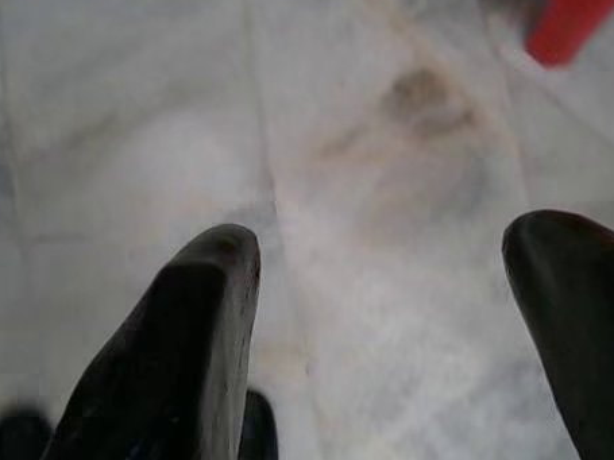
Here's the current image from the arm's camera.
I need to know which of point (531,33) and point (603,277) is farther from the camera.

It's point (531,33).

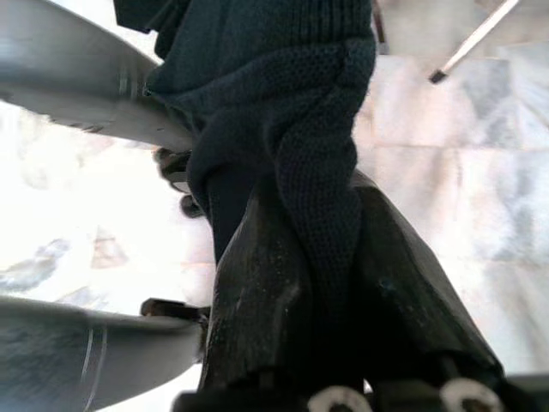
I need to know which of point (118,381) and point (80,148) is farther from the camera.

It's point (80,148).

